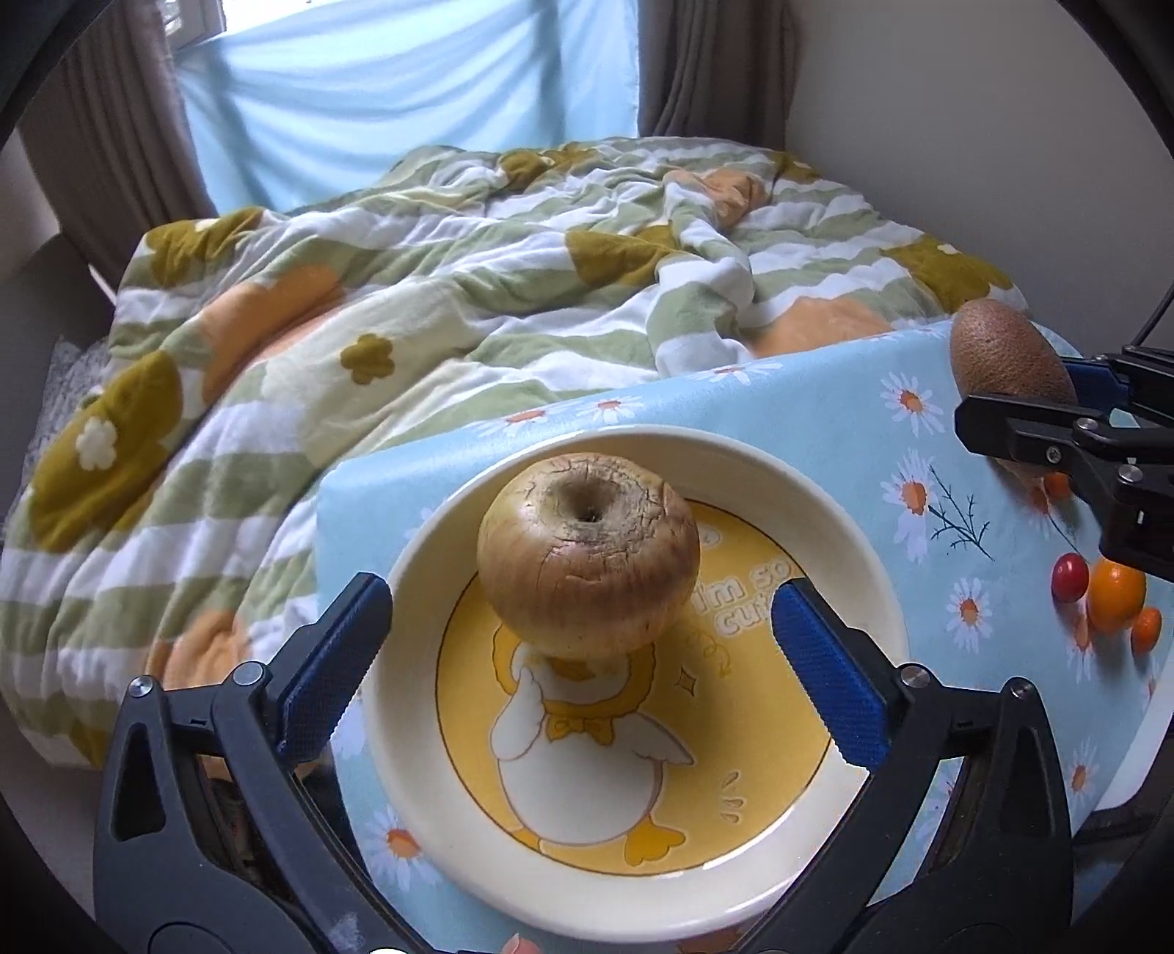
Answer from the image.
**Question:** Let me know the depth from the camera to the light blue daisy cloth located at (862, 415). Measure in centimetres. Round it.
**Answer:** 23

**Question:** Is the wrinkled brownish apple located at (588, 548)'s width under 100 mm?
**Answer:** Yes

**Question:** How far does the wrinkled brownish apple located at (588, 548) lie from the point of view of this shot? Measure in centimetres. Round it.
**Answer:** 12

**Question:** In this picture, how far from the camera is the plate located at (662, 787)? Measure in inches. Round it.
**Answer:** 5

